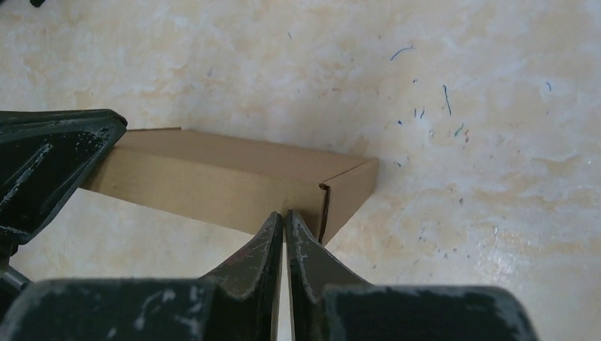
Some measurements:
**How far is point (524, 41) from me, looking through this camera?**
Approx. 24.0 centimetres.

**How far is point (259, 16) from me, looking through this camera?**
Approx. 31.9 centimetres.

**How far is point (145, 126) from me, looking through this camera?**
Approx. 35.8 centimetres.

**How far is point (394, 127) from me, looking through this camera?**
Approx. 26.7 centimetres.

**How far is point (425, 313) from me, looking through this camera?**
Approx. 3.2 centimetres.

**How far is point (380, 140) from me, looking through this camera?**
Approx. 27.0 centimetres.

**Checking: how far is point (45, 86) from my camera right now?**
Approx. 42.4 centimetres.

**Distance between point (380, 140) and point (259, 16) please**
Approx. 17.2 centimetres.

